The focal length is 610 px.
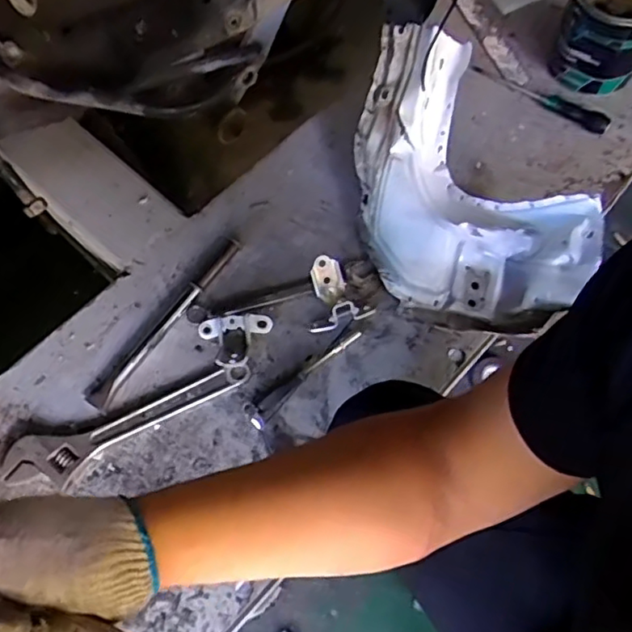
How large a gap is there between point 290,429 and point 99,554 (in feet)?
1.769

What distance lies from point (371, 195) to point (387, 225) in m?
0.062

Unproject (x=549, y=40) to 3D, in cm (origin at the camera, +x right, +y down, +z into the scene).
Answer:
(43.7, -51.6, 114.9)

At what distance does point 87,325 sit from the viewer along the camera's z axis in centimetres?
94.0

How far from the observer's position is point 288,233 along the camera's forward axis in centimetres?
101.9

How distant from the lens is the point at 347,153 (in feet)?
3.376

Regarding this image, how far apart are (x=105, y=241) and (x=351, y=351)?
1.469ft

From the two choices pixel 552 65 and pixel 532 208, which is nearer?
pixel 532 208

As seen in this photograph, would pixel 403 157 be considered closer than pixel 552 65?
Yes

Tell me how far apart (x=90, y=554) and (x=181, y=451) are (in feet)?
1.733

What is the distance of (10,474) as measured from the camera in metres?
0.847

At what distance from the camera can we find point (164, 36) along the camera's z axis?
2.472 ft

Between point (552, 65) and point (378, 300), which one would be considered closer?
point (378, 300)

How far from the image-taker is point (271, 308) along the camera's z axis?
37.50 inches

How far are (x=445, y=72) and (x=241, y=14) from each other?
0.376 metres

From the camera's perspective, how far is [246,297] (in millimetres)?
961

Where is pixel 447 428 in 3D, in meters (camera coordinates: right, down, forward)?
(0.093, 0.080, 0.437)

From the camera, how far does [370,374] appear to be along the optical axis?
904mm

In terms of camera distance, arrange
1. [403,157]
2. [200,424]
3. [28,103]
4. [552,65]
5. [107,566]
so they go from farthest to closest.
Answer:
[552,65] → [403,157] → [200,424] → [28,103] → [107,566]

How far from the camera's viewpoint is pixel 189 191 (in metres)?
1.696

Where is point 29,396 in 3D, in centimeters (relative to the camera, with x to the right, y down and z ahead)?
(-41.7, 11.7, 89.4)

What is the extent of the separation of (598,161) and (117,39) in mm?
781

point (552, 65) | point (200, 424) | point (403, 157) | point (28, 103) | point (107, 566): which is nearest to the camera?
point (107, 566)
